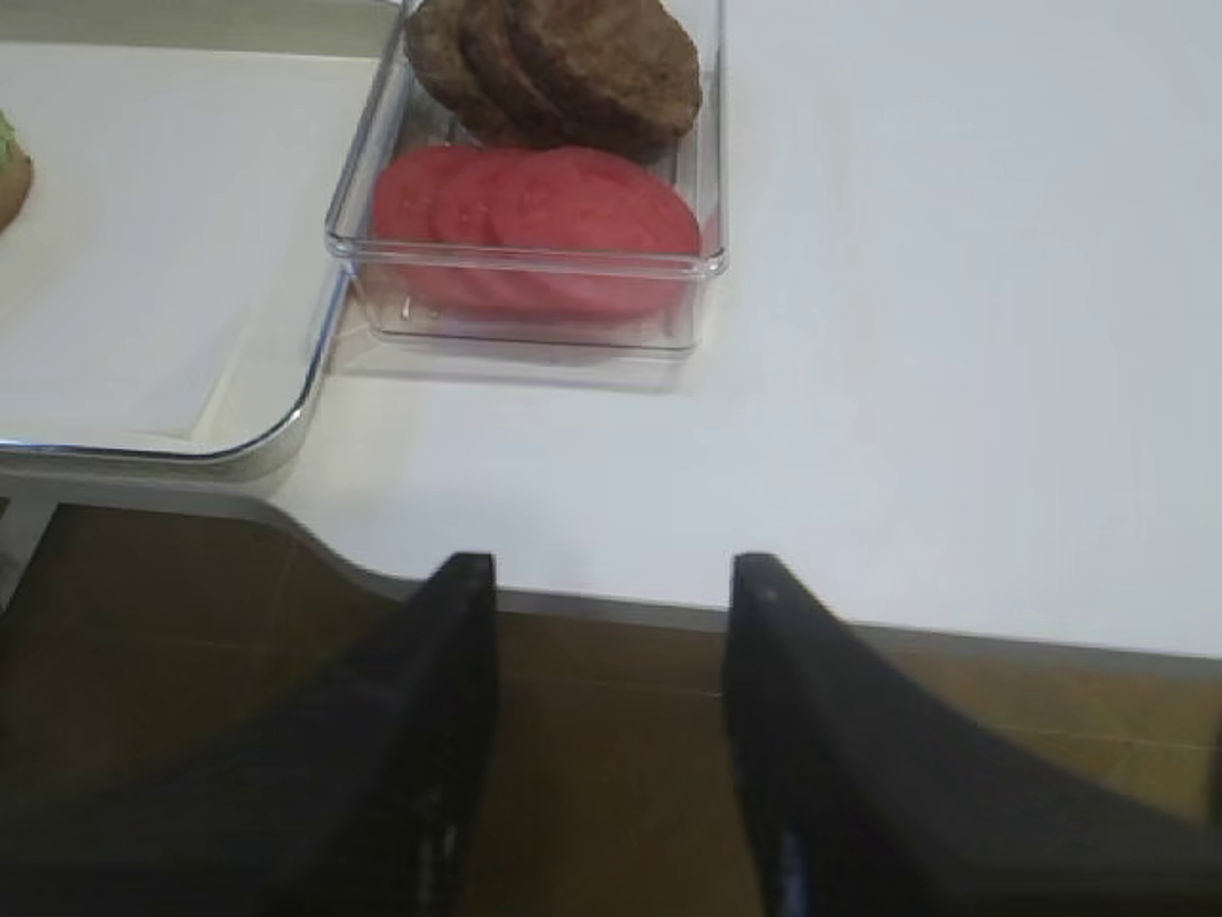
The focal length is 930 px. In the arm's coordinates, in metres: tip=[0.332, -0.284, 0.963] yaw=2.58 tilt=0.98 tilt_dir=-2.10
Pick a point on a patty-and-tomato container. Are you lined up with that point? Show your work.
Patty-and-tomato container: pixel (401, 119)
Spot straight below the gripper: (636, 881)
Gap right in the picture ≈ -0.086 m
Gap up in the picture ≈ 0.265 m
Picture right, in the arm's axes = (cos(yaw), sin(yaw)) = (cos(2.58), sin(2.58)) = (-0.846, 0.533)
Picture up, in the arm's axes = (-sin(yaw), cos(yaw)) = (-0.533, -0.846)
Move = gap right * picture right + gap up * picture up = -0.086 * (-0.846, 0.533) + 0.265 * (-0.533, -0.846) = (-0.068, -0.270) m
New position = tip + move = (0.332, -0.284) + (-0.068, -0.270) = (0.264, -0.554) m
Length of the move = sqrt((-0.068)^2 + (-0.270)^2) = 0.278 m
Lined up (within 0.02 m)? 0.278 >= 0.02, so no
